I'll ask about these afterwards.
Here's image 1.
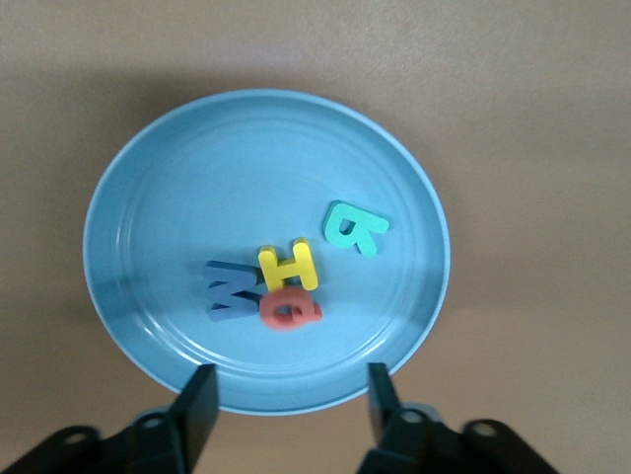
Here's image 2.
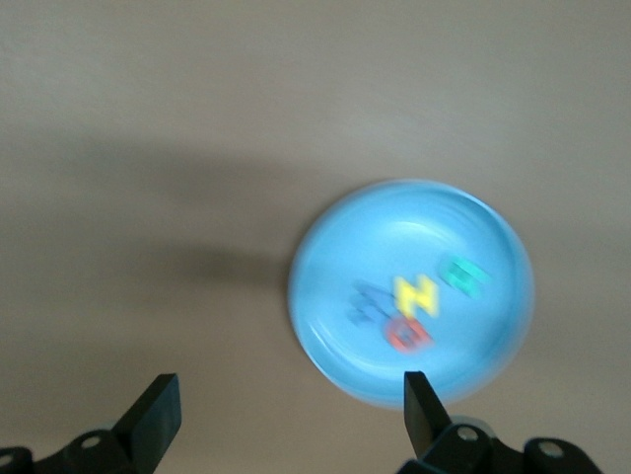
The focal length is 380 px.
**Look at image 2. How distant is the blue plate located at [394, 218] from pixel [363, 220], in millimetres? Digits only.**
27

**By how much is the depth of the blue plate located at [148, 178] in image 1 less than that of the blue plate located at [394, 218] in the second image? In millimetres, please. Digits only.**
127

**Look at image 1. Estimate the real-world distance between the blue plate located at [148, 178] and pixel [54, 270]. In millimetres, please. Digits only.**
92

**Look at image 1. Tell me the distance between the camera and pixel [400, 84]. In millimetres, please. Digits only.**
197

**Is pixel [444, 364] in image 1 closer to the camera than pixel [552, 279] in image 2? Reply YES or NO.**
YES

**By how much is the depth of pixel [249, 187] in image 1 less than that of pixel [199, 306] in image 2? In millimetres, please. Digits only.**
138

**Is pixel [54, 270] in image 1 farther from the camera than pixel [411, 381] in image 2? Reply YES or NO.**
YES

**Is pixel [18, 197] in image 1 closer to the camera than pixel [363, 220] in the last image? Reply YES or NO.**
YES

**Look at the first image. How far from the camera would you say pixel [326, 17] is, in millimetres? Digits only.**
183

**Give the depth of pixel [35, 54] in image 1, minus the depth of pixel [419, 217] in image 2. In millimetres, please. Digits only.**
-140

